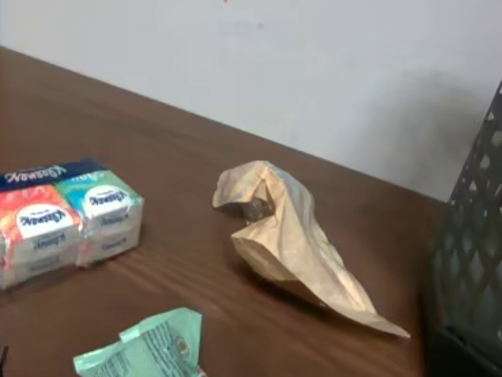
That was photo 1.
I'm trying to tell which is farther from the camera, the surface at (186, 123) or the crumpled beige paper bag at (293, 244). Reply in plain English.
My answer is the surface at (186, 123).
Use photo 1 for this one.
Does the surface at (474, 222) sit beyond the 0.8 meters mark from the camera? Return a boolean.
False
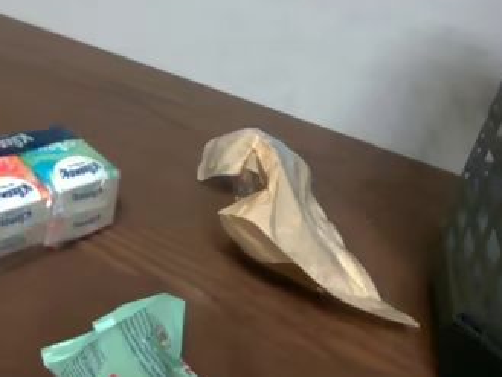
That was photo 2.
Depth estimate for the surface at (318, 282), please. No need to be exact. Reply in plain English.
Roughly 0.35 meters.
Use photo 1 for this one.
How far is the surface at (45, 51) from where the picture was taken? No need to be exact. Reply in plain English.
About 0.66 meters from the camera.
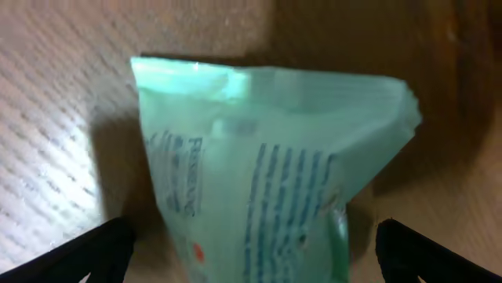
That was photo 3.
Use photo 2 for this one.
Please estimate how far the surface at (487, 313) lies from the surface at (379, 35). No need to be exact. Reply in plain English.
My estimate is 0.36 meters.
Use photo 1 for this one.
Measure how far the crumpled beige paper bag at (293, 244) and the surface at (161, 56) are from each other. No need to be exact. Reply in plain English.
About 0.39 meters, straight-line.
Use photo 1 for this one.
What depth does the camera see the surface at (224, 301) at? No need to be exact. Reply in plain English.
0.35 meters or so.
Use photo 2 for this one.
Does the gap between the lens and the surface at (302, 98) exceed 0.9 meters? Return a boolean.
False
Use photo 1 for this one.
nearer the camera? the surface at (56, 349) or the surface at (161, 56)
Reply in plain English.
The surface at (56, 349) sits closer.
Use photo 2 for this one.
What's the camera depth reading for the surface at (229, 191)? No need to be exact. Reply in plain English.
About 0.45 meters from the camera.
